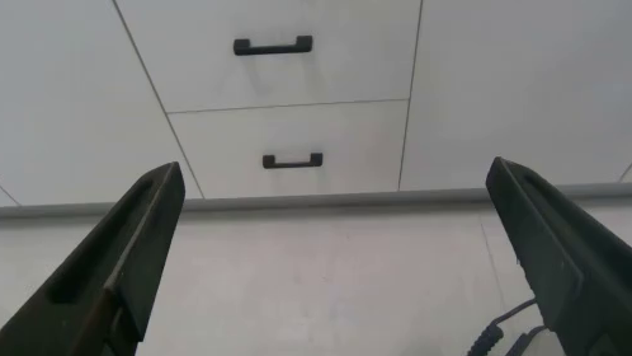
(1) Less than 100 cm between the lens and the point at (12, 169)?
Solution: yes
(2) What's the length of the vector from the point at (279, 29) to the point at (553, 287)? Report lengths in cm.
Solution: Close to 52.1 cm.
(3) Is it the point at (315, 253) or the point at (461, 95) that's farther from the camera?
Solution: I'd go with the point at (315, 253).
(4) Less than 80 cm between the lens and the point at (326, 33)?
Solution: yes
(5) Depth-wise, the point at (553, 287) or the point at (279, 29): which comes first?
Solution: The point at (553, 287) is nearer the lens.
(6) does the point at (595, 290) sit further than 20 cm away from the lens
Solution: no
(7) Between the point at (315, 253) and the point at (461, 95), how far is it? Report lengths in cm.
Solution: Around 41.5 cm, point to point.
